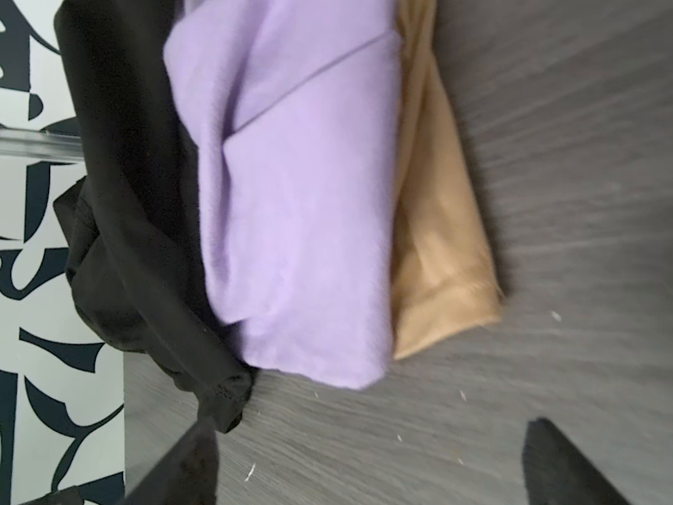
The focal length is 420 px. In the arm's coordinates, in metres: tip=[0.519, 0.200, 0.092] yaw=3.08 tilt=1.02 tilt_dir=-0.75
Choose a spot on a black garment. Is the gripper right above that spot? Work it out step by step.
Black garment: pixel (131, 211)
Spot straight below the gripper: (538, 377)
Error right in the picture: about -0.192 m
Error up in the picture: about 0.058 m
Picture right, in the arm's axes = (cos(yaw), sin(yaw)) = (cos(3.08), sin(3.08)) = (-0.998, 0.062)
Picture up, in the arm's axes = (-sin(yaw), cos(yaw)) = (-0.062, -0.998)
Move = error right * picture right + error up * picture up = -0.192 * (-0.998, 0.062) + 0.058 * (-0.062, -0.998) = (0.188, -0.070) m
New position = tip + move = (0.519, 0.200) + (0.188, -0.070) = (0.707, 0.130) m
Length of the move = sqrt(0.188^2 + (-0.070)^2) = 0.201 m
Lined up (within 0.02 m)? 0.201 >= 0.02, so no
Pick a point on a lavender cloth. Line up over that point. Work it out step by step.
Lavender cloth: pixel (282, 59)
Spot straight below the gripper: (538, 377)
Error right in the picture: about -0.068 m
Error up in the picture: about 0.107 m
Picture right, in the arm's axes = (cos(yaw), sin(yaw)) = (cos(3.08), sin(3.08)) = (-0.998, 0.062)
Picture up, in the arm's axes = (-sin(yaw), cos(yaw)) = (-0.062, -0.998)
Move = error right * picture right + error up * picture up = -0.068 * (-0.998, 0.062) + 0.107 * (-0.062, -0.998) = (0.061, -0.111) m
New position = tip + move = (0.519, 0.200) + (0.061, -0.111) = (0.580, 0.089) m
Length of the move = sqrt(0.061^2 + (-0.111)^2) = 0.127 m
Lined up before moving (within 0.02 m)? 0.127 >= 0.02, so no
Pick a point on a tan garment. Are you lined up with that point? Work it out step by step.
Tan garment: pixel (445, 279)
Spot straight below the gripper: (538, 377)
Error right in the picture: about -0.029 m
Error up in the picture: about 0.028 m
Picture right, in the arm's axes = (cos(yaw), sin(yaw)) = (cos(3.08), sin(3.08)) = (-0.998, 0.062)
Picture up, in the arm's axes = (-sin(yaw), cos(yaw)) = (-0.062, -0.998)
Move = error right * picture right + error up * picture up = -0.029 * (-0.998, 0.062) + 0.028 * (-0.062, -0.998) = (0.027, -0.030) m
New position = tip + move = (0.519, 0.200) + (0.027, -0.030) = (0.546, 0.170) m
Length of the move = sqrt(0.027^2 + (-0.030)^2) = 0.040 m
Lined up (within 0.02 m)? 0.040 >= 0.02, so no
